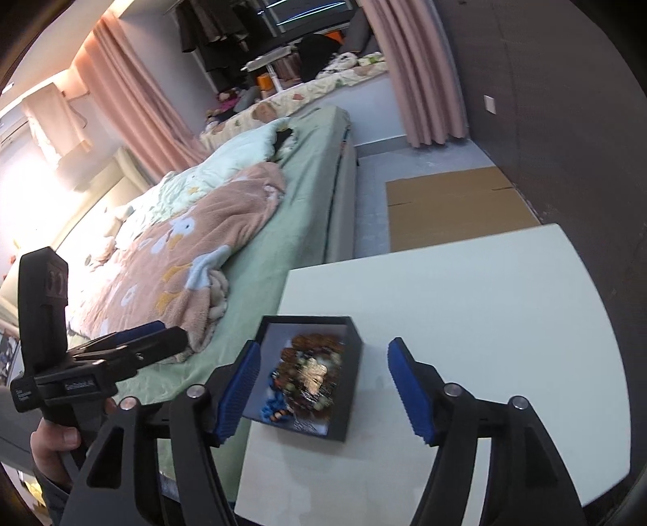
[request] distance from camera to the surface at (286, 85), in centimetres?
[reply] approximately 146.1 centimetres
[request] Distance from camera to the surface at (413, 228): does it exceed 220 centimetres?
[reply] no
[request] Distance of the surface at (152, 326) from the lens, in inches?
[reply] approximately 8.2 inches
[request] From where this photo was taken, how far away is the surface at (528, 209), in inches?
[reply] approximately 31.3 inches
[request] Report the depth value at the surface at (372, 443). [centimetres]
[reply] approximately 19.7 centimetres
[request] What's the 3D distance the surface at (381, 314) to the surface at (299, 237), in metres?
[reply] approximately 0.269 metres
